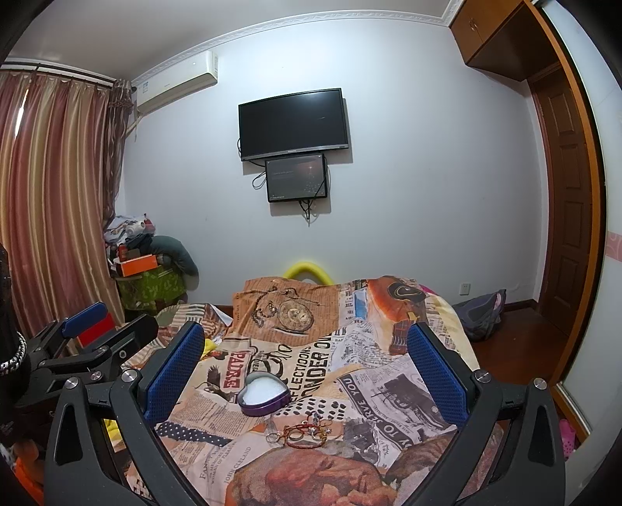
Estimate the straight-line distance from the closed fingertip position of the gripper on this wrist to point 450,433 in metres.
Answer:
0.340

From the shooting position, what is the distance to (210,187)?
1.687 metres

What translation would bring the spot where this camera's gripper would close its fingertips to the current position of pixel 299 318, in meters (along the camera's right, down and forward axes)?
(-0.013, 0.176, 0.697)

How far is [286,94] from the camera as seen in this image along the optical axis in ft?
4.508

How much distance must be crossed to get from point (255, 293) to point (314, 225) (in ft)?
2.849

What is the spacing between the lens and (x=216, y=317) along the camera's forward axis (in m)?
1.158

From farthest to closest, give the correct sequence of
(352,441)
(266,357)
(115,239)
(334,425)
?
1. (115,239)
2. (266,357)
3. (334,425)
4. (352,441)

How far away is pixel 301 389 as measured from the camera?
0.443 m

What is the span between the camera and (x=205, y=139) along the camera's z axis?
5.272ft

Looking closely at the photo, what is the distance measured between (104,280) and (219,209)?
1134 millimetres

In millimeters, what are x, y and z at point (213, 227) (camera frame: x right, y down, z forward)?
(-691, -231, 1754)

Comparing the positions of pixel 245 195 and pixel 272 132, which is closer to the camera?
pixel 272 132

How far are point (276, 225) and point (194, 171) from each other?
2.664 feet

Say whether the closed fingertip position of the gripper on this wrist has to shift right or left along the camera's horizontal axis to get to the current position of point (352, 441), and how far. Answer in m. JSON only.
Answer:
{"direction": "right", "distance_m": 0.069}

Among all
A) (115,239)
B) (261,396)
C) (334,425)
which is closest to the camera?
(334,425)

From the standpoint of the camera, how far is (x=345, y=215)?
157.3cm

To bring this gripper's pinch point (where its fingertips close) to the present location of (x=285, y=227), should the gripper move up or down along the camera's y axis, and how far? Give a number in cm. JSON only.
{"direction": "up", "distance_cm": 24.8}

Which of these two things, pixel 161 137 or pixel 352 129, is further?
pixel 161 137

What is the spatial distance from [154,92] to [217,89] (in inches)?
24.91

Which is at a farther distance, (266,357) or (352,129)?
(352,129)

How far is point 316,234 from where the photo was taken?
5.366ft

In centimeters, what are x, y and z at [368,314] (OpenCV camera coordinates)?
(24.1, 20.8, 84.1)

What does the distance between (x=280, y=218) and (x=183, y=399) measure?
138.0 cm

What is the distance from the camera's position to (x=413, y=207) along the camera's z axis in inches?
58.11

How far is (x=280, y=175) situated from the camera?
59.36 inches

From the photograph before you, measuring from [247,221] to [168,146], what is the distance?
1.024 meters

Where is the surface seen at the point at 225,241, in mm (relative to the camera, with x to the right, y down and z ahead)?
(-591, -119, 1762)
